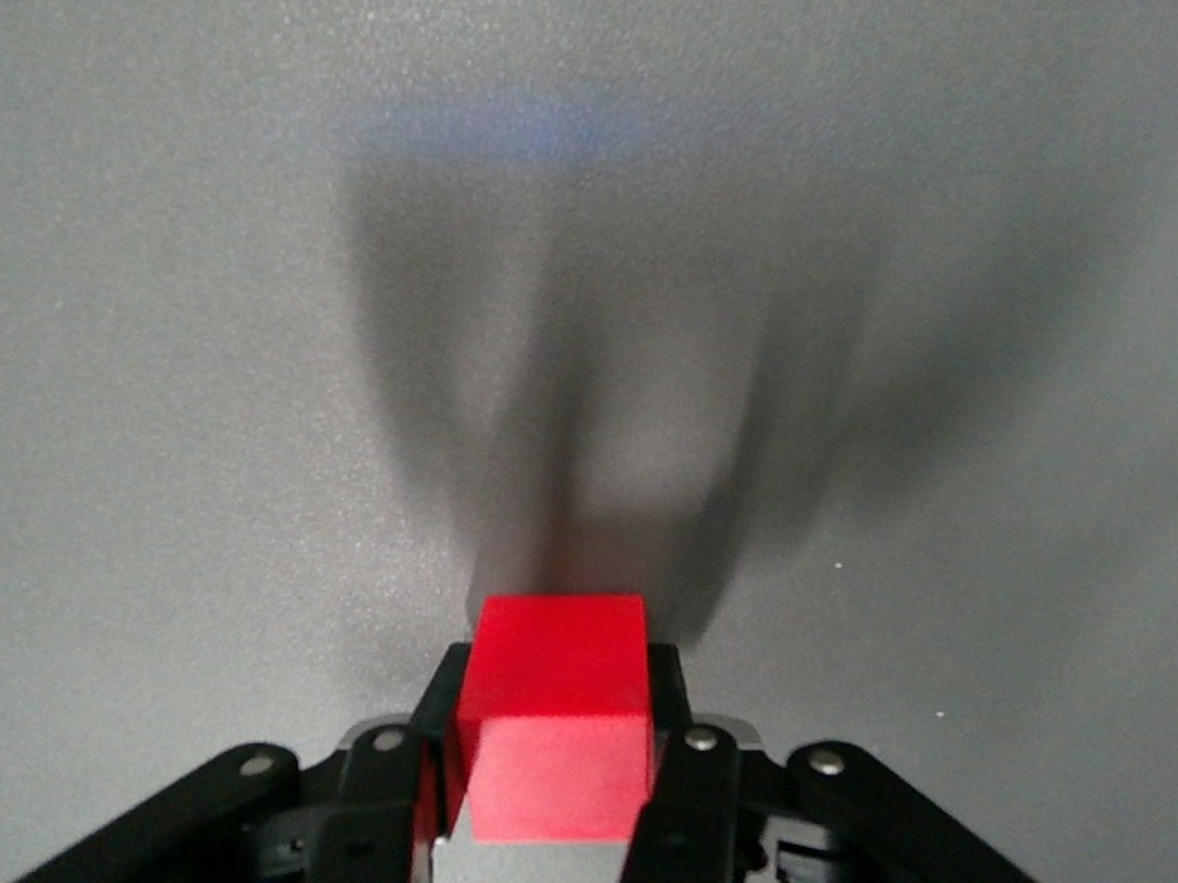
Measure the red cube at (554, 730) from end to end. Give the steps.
Actual span ≈ 4.7 cm
Endpoints: (554, 596), (554, 839)
Apparent span = 839 − 596 = 243 px
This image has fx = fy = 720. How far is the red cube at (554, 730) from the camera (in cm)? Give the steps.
Depth = focal length × actual span / apparent span = 720 × 4.7 / 243 = 13.9 cm
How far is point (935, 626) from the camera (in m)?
0.166
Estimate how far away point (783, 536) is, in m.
0.155
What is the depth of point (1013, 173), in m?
0.123
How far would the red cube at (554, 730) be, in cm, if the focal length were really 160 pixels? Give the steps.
Depth = focal length × actual span / apparent span = 160 × 4.7 / 243 = 3.1 cm
